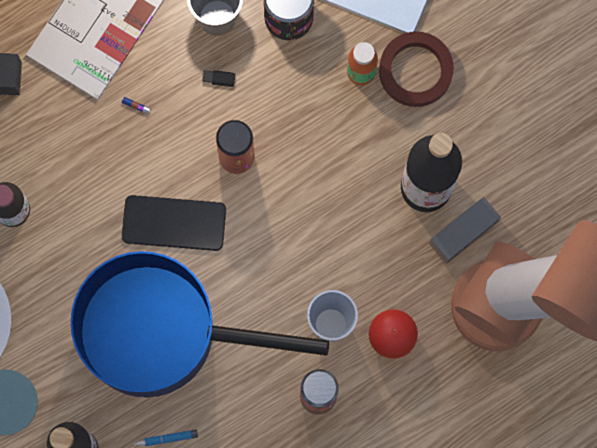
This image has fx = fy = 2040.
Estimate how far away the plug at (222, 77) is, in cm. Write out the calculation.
Physical span: about 4.7 cm
Endpoints: (202, 76), (234, 79)
Apparent span = sqrt((234 - 202)^2 + (79 - 76)^2) = 32 px
Depth = focal length * physical span / apparent span = 2040 * 4.7 / 32 = 299.6 cm
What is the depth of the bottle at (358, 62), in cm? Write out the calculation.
Physical span: about 4.2 cm
Endpoints: (347, 61), (376, 65)
Apparent span = sqrt((376 - 347)^2 + (65 - 61)^2) = 29 px
Depth = focal length * physical span / apparent span = 2040 * 4.2 / 29 = 295.4 cm
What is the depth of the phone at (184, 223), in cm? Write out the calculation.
Physical span: about 14.8 cm
Endpoints: (123, 218), (224, 227)
Apparent span = sqrt((224 - 123)^2 + (227 - 218)^2) = 101 px
Depth = focal length * physical span / apparent span = 2040 * 14.8 / 101 = 298.9 cm
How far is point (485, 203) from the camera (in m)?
2.986
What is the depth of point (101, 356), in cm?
298.0
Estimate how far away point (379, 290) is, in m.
3.003
